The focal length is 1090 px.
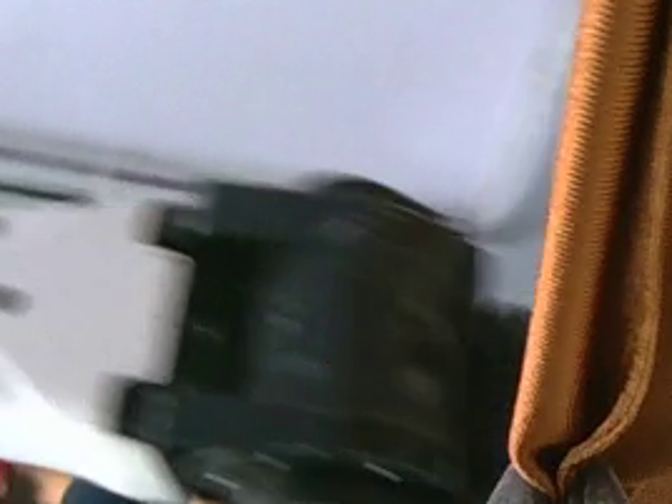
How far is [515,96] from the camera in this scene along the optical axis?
614 mm

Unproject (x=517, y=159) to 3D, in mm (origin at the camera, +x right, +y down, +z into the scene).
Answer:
(104, -53, 618)

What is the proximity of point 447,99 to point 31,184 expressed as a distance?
23.0cm

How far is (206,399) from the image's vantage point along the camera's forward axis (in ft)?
0.87

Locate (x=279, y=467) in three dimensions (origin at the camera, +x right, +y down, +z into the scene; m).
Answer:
(-0.013, 0.052, 0.266)

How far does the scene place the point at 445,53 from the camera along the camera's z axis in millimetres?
597

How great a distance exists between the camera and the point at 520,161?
0.61 m

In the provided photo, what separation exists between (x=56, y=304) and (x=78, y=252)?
0.01 metres

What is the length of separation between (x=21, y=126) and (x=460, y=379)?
42.4 centimetres

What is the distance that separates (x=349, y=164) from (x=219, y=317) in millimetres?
388

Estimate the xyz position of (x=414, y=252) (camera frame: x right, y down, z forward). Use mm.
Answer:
(21, 0, 283)

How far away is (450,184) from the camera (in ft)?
2.17

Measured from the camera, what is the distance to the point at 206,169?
66.0 cm

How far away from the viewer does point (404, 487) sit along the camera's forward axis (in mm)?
274

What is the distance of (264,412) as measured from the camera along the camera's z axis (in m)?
0.26

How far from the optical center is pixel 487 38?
0.59 m

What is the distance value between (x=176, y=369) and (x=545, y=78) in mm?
367
